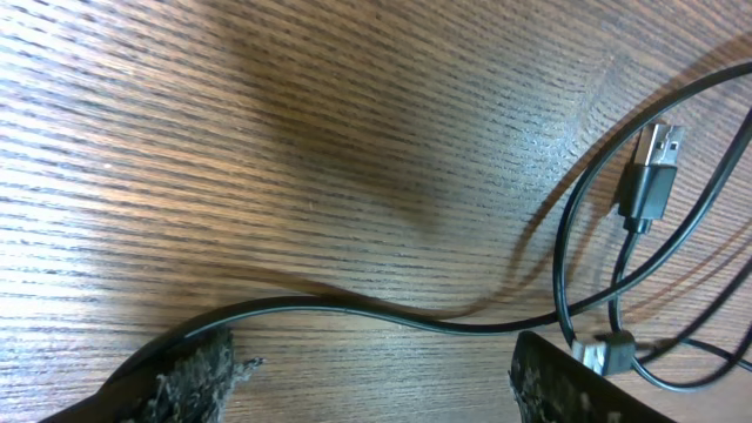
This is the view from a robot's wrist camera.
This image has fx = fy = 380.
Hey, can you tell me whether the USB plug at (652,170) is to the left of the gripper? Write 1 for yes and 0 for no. 0
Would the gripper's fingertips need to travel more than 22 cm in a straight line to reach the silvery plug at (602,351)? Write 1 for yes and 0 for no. 0
